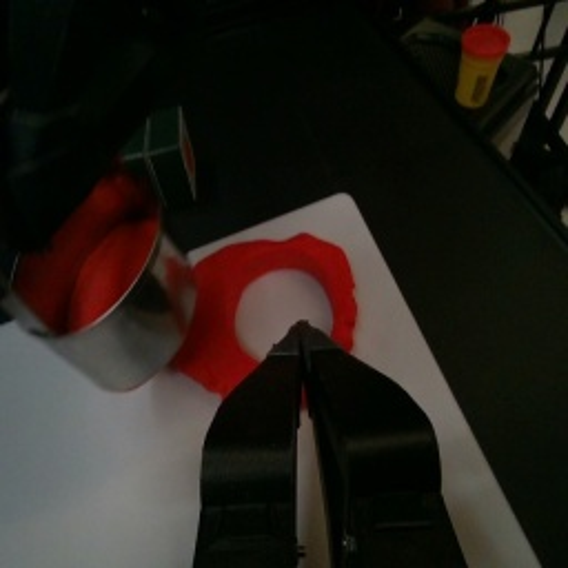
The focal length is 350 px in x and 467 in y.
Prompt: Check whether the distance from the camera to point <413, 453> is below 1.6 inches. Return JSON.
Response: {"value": false}

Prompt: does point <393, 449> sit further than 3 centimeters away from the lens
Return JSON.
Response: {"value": true}

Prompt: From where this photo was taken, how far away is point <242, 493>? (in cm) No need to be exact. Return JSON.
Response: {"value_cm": 7}

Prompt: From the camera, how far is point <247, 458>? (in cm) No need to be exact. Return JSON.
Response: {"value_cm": 7}

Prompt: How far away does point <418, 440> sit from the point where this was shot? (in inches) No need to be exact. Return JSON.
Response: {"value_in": 3}

